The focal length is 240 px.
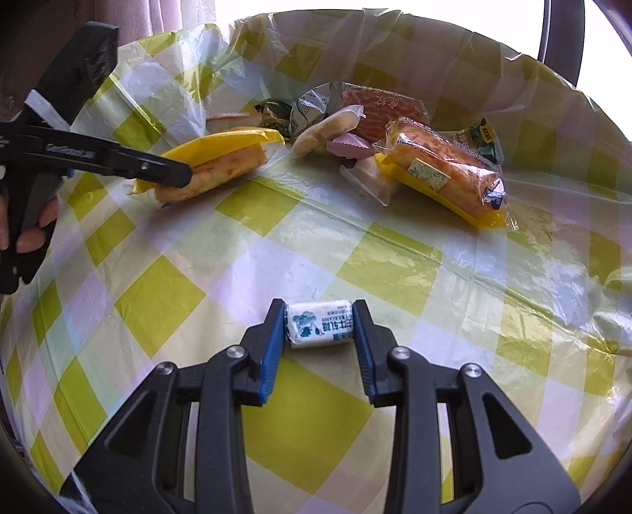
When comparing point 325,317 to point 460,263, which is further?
point 460,263

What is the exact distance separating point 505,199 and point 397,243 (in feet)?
0.336

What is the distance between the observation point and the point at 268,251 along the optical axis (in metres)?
0.154

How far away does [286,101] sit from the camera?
0.270m

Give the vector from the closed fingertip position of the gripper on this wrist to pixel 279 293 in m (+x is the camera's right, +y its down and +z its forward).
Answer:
(-0.023, -0.011, 0.006)

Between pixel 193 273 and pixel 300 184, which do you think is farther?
pixel 300 184

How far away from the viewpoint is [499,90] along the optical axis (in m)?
0.168

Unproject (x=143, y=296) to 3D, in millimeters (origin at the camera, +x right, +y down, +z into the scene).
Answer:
(-117, 32, 130)

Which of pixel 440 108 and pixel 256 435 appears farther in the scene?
pixel 440 108

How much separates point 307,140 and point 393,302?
0.523 ft

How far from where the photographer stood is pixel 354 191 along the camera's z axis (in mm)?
195

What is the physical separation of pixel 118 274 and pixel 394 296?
0.198 meters

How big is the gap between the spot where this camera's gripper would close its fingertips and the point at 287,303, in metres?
0.020

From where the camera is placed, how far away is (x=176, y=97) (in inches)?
9.09

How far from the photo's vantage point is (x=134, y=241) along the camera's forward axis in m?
0.160

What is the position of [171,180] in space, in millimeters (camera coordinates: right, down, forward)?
(-107, -49, 148)

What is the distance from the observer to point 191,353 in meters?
0.110

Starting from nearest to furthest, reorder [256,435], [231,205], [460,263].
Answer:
[256,435] → [460,263] → [231,205]

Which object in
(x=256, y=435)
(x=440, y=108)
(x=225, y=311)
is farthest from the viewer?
(x=440, y=108)

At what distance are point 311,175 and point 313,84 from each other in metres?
0.155

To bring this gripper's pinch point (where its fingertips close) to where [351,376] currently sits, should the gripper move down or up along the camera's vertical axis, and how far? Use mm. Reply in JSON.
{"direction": "down", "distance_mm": 26}

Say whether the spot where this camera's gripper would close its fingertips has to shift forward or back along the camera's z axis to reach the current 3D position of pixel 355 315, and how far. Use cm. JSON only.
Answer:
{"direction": "back", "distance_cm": 2.3}

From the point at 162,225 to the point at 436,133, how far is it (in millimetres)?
235

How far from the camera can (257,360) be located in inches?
2.97

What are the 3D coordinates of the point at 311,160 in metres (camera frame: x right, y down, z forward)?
(-0.008, -0.085, 0.225)

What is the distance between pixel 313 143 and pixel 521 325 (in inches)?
8.78

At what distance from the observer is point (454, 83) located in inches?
7.69
